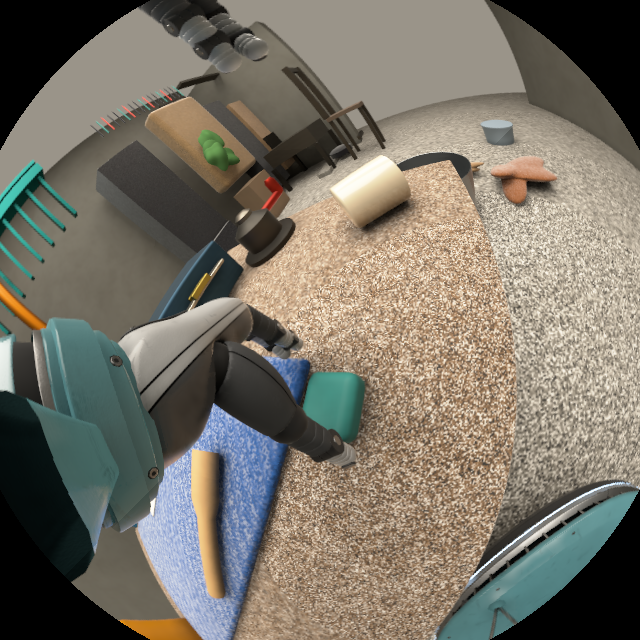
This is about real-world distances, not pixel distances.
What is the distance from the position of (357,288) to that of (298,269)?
134 millimetres

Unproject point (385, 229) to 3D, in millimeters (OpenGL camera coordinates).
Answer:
(91, 126, -277)

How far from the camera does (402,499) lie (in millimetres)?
116

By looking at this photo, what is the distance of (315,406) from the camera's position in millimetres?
170

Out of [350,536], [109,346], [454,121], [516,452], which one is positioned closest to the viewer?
[109,346]

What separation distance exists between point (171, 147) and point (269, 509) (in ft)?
8.550

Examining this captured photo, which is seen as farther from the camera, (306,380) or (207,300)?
(207,300)

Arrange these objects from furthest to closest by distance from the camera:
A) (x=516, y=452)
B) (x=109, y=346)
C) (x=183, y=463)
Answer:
(x=516, y=452), (x=183, y=463), (x=109, y=346)

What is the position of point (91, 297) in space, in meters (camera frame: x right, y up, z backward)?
(-2.138, 0.211, -1.227)

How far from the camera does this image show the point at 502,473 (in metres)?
0.084

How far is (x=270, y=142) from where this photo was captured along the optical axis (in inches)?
79.88

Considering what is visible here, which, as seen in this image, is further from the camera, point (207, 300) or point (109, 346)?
point (207, 300)

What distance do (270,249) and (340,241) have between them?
17.4 centimetres

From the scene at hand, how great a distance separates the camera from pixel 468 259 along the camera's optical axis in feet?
0.595

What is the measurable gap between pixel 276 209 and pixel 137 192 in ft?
4.543

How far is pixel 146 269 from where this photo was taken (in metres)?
1.716

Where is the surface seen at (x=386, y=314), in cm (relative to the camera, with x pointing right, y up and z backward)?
(6.6, 0.5, -21.1)

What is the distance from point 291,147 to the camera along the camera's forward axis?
5.956 feet

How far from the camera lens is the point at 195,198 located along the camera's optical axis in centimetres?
169.6

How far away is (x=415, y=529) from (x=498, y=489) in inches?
2.59

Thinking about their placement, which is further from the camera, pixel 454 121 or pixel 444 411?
pixel 454 121

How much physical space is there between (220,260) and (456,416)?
0.474 m

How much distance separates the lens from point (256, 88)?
1.507 m
